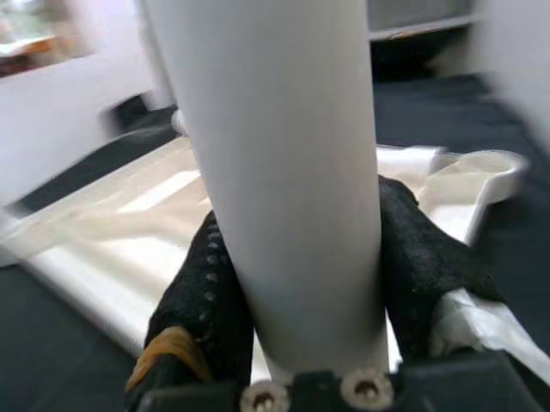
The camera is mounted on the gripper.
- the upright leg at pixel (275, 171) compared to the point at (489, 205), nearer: The upright leg at pixel (275, 171).
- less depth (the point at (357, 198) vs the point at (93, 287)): The point at (357, 198).
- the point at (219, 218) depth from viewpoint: 64 millimetres.
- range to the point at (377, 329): 75 millimetres.
